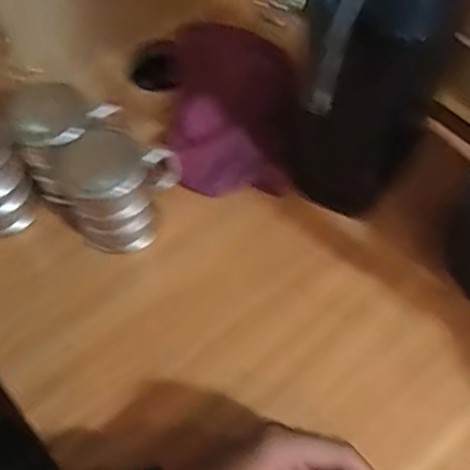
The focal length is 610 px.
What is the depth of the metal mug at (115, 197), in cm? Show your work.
Opposite edges: (115, 127), (115, 253)
Real size ≈ 11.3 cm
Size in the image = 253 - 127 = 126 px
Distance = focal length * real size / size in the image = 610 * 11.3 / 126 = 54.7 cm
